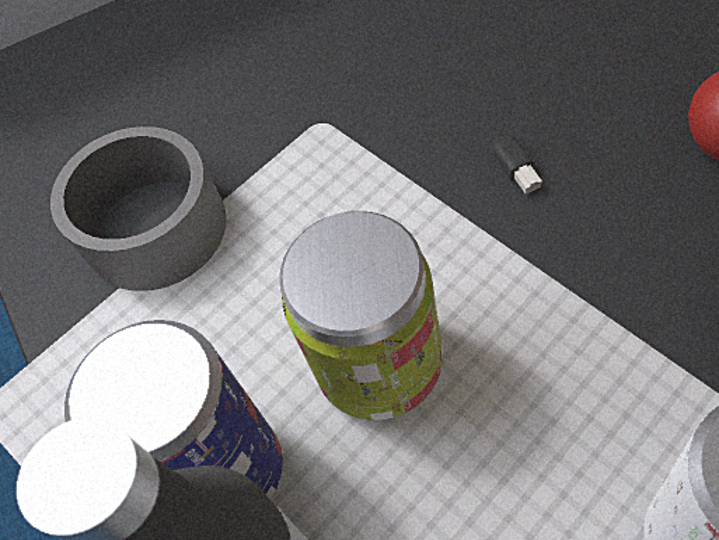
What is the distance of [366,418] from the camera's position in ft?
1.477

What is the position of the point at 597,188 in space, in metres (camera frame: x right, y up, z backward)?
(0.154, 0.053, -0.512)

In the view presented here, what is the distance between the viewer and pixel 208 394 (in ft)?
1.134

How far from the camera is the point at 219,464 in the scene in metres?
0.371

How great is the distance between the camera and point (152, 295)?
1.708 feet

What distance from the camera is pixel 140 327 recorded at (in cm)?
36.6

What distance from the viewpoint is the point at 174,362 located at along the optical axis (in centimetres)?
35.5

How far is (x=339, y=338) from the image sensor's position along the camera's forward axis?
36.9 cm

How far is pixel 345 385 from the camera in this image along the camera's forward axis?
16.17 inches

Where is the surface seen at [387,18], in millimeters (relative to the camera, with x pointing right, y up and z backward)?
(22, 191, -616)

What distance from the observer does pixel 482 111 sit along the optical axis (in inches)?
21.97

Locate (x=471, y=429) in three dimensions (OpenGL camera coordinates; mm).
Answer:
(62, -88, -445)
